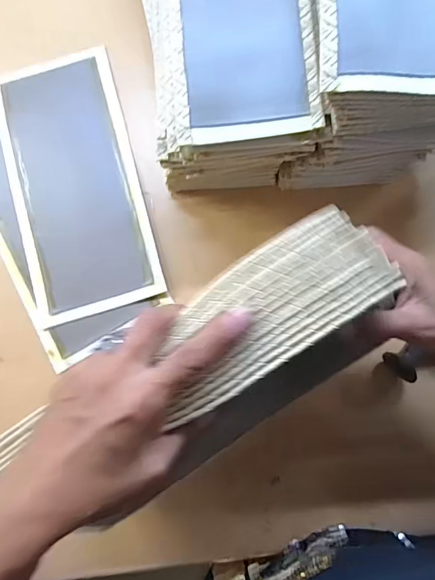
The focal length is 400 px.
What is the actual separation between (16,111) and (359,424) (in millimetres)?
477

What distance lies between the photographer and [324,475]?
0.364 meters

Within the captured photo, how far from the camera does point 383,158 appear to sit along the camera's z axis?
0.342 m

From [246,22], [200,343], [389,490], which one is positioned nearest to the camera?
[200,343]

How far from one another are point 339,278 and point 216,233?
21.6cm

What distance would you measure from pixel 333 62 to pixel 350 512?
1.186ft

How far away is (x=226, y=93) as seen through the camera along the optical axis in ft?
0.990

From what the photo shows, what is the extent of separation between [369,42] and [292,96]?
0.069m

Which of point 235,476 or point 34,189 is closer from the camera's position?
point 235,476

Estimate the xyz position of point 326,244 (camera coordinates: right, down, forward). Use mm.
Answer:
(64, -26, 223)

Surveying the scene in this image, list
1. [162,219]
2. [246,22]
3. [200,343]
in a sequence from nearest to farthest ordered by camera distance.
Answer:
[200,343], [246,22], [162,219]

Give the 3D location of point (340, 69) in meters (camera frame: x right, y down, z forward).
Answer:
(0.078, -0.139, 0.241)

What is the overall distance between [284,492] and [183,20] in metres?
0.400

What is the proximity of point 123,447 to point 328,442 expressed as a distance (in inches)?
8.87

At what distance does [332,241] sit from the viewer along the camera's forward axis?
0.730 feet

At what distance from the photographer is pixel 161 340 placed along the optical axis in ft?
0.777

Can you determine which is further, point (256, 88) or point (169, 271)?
point (169, 271)

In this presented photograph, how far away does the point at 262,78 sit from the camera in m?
0.300

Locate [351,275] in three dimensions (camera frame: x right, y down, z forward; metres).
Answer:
(0.076, -0.009, 0.218)

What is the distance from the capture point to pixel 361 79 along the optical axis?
0.240 meters

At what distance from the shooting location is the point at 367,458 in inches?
14.13

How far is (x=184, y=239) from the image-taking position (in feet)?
1.354

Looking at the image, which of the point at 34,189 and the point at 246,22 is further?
the point at 34,189
